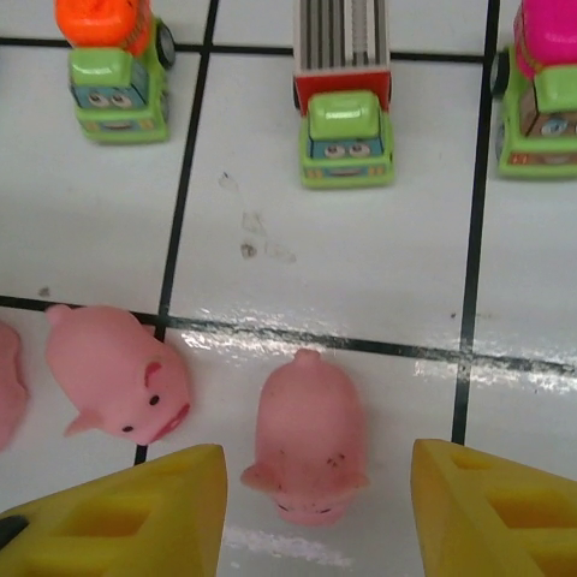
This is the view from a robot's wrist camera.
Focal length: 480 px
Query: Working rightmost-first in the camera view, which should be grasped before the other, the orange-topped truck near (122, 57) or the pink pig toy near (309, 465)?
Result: The pink pig toy
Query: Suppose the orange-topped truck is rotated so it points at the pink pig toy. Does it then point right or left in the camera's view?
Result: Right
